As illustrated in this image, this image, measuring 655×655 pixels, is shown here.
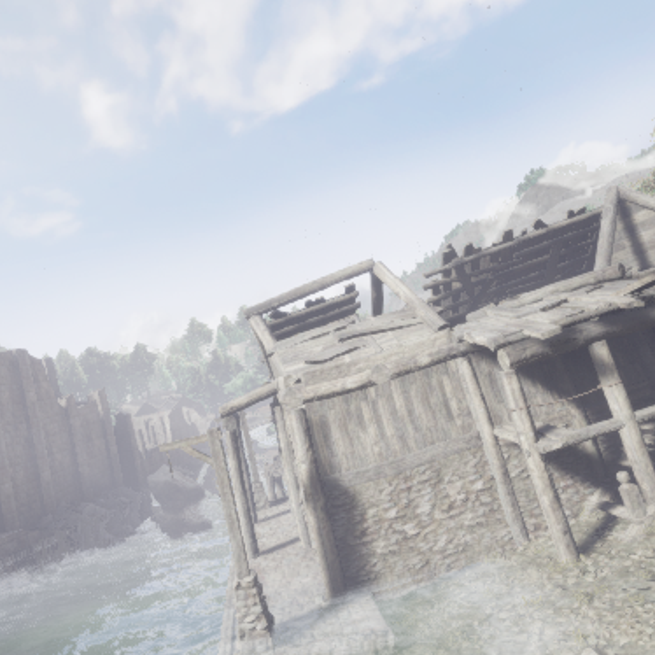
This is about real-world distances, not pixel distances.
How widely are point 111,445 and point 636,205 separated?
43014mm

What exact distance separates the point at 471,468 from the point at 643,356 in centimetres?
569

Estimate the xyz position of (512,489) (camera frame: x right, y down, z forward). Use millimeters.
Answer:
(4831, 4391, 15933)

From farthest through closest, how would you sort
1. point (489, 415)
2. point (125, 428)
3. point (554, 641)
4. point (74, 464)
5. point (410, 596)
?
point (125, 428)
point (74, 464)
point (489, 415)
point (410, 596)
point (554, 641)

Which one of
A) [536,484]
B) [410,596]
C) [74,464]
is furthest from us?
[74,464]

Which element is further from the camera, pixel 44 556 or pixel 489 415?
pixel 44 556

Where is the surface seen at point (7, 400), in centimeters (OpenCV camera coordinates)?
(-2276, 524, 3694)

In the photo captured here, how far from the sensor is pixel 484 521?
51.9 ft

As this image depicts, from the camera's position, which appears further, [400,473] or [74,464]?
[74,464]

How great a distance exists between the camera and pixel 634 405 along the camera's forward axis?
16.7 metres

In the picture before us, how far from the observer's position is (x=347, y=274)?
20550 millimetres

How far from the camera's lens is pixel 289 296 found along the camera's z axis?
2039 cm

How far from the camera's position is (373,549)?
1531 centimetres

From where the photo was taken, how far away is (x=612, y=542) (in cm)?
1417

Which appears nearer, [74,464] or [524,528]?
[524,528]

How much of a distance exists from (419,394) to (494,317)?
2907mm

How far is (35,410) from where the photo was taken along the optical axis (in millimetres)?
39147

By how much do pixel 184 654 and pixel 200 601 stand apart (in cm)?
422

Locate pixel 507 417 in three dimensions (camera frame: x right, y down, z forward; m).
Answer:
(4.78, 2.51, 16.25)

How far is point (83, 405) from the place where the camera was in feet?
154

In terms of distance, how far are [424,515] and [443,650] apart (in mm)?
4079

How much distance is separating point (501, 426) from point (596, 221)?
450 inches

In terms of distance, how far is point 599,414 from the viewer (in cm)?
1656
